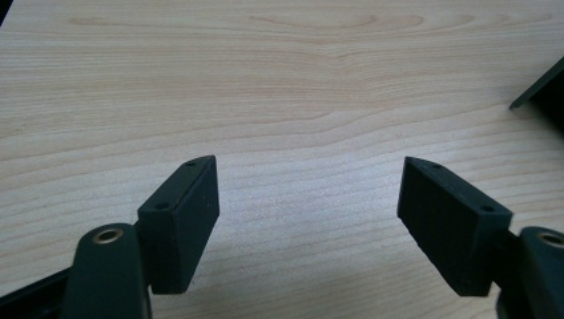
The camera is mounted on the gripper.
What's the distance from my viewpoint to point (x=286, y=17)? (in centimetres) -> 21
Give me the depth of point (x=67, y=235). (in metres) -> 0.12
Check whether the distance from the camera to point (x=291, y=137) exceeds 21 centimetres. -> no
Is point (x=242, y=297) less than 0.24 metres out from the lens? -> yes
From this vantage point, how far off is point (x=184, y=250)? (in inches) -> 3
